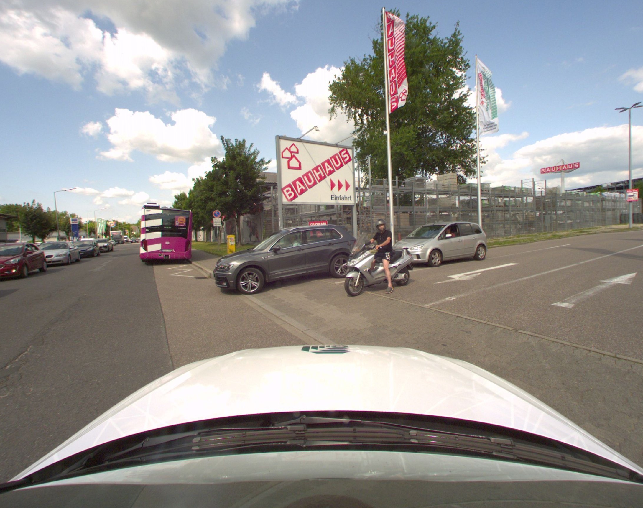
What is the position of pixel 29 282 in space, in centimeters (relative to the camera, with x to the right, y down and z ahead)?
(-1102, 103, 1081)

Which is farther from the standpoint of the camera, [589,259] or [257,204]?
[257,204]

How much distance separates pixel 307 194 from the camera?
13.1m

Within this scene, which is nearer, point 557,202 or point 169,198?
point 557,202

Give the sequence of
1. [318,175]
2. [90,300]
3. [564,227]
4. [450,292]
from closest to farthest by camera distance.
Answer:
[450,292] < [90,300] < [318,175] < [564,227]

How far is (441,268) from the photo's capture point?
9.43 meters

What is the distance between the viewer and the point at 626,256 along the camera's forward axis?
984 centimetres

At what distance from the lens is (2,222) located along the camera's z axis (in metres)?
36.6

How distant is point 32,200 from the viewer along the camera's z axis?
1410 inches

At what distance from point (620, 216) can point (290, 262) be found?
2201 inches

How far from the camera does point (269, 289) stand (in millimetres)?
7835

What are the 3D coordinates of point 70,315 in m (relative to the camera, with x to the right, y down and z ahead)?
(-4.95, 1.19, 5.69)

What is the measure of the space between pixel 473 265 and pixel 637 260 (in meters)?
5.00

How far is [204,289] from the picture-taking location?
27.8 feet

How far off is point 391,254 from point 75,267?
56.3 feet

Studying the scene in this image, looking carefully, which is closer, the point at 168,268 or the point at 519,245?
the point at 168,268

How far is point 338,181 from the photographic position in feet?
45.7

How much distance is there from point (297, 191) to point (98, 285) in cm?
799

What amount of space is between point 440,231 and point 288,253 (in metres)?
5.85

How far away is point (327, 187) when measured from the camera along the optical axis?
13.7m

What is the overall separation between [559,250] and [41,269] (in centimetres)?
2445

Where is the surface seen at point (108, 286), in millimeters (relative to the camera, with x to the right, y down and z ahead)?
(-6553, 978, 8813)

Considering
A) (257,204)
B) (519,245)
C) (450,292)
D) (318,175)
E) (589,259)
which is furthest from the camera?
(257,204)
